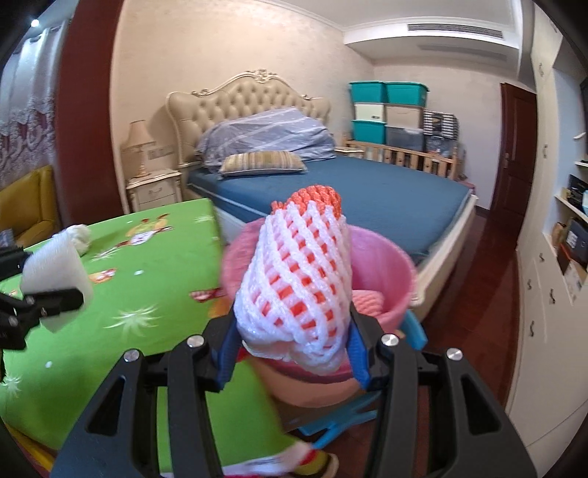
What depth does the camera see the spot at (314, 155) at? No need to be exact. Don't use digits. one hundred ninety-eight centimetres
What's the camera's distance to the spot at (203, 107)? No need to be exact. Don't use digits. one hundred seventy-three centimetres
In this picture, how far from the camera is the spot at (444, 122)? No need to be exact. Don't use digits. two hundred seven centimetres
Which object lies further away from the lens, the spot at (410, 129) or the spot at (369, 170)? the spot at (410, 129)
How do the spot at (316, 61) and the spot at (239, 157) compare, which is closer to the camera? the spot at (239, 157)
